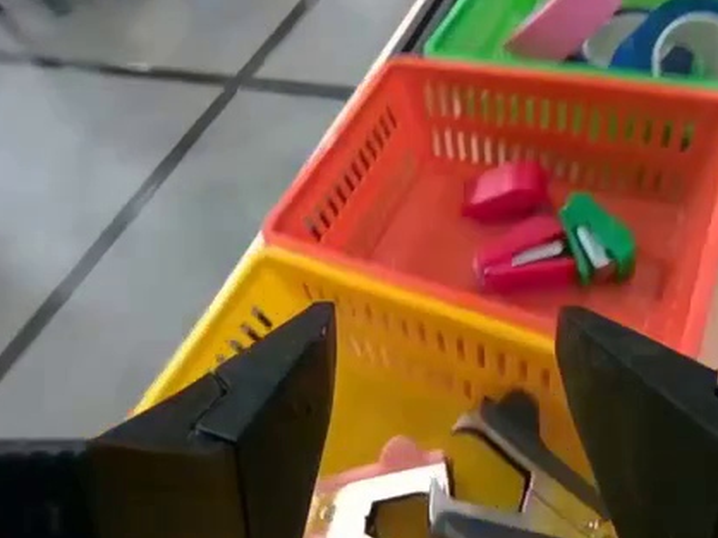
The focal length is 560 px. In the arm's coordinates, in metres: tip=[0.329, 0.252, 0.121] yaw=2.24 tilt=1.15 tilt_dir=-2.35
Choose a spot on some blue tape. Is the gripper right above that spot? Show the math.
Blue tape: pixel (696, 33)
Going straight down, the gripper lands at: (513, 490)
Offset right in the picture ~ 0.109 m
Offset up in the picture ~ 0.175 m
Picture right, in the arm's axes = (cos(yaw), sin(yaw)) = (cos(2.24), sin(2.24)) = (-0.620, 0.784)
Picture up, in the arm's axes = (-sin(yaw), cos(yaw)) = (-0.784, -0.620)
Move = offset right * picture right + offset up * picture up = 0.109 * (-0.620, 0.784) + 0.175 * (-0.784, -0.620) = (-0.205, -0.023) m
Target = tip + move = (0.329, 0.252) + (-0.205, -0.023) = (0.124, 0.229) m
Distance to move = sqrt((-0.205)**2 + (-0.023)**2) = 0.206 m
Lined up (within 0.02 m)? 0.206 >= 0.02, so no
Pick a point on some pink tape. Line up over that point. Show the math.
Pink tape: pixel (565, 9)
Going straight down, the gripper lands at: (513, 490)
Offset right in the picture ~ 0.060 m
Offset up in the picture ~ 0.206 m
Picture right, in the arm's axes = (cos(yaw), sin(yaw)) = (cos(2.24), sin(2.24)) = (-0.620, 0.784)
Picture up, in the arm's axes = (-sin(yaw), cos(yaw)) = (-0.784, -0.620)
Move = offset right * picture right + offset up * picture up = 0.060 * (-0.620, 0.784) + 0.206 * (-0.784, -0.620) = (-0.199, -0.081) m
Target = tip + move = (0.329, 0.252) + (-0.199, -0.081) = (0.130, 0.171) m
Distance to move = sqrt((-0.199)**2 + (-0.081)**2) = 0.215 m
Lined up before the move (within 0.02 m)? 0.215 >= 0.02, so no
